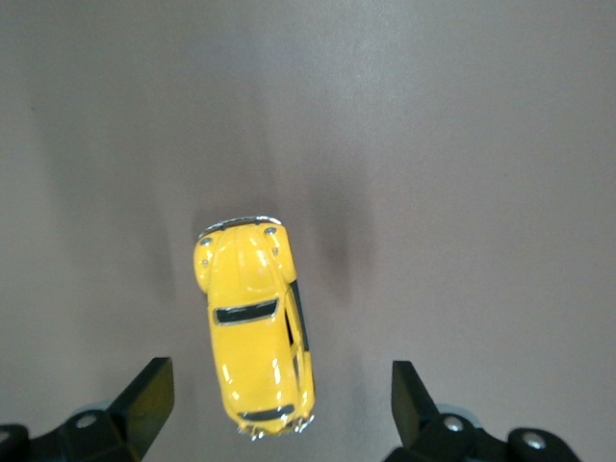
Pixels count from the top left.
the yellow beetle car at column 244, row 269 L-R distance from jaws (mm; use signs: + is right):
-18
gripper-frame vertical shift to the yellow beetle car (mm; use signs: + is up):
43
depth to the yellow beetle car (mm):
165
